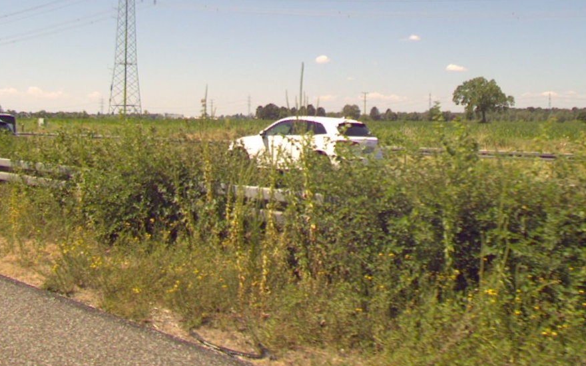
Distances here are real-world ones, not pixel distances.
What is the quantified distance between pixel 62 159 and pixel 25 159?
3.75 ft

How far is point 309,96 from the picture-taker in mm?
5161

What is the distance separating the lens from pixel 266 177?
6.65m

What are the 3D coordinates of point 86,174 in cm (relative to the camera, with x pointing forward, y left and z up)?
(761, 234, 11)

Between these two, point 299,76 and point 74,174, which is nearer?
point 299,76

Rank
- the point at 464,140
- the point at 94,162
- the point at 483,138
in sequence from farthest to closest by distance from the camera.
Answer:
the point at 94,162, the point at 464,140, the point at 483,138

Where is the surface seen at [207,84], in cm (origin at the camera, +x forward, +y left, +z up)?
(620, 81, 90)

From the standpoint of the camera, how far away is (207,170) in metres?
6.57

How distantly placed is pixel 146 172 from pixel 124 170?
1.09 feet

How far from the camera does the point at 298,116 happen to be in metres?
5.57

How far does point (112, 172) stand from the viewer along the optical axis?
7.41 m

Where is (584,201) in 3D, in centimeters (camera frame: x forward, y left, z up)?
(403, -176, -10)

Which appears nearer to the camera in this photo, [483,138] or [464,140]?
[483,138]

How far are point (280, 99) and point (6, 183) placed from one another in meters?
5.72

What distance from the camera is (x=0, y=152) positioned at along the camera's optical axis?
33.1ft

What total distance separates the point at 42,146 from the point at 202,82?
3947 mm

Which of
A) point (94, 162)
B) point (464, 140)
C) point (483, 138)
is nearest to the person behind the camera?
point (483, 138)

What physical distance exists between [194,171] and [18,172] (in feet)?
7.97

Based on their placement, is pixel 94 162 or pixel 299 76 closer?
pixel 299 76

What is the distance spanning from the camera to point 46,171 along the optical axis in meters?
8.27

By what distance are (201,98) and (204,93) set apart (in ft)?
2.15

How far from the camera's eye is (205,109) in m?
6.76

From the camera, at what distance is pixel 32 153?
928cm
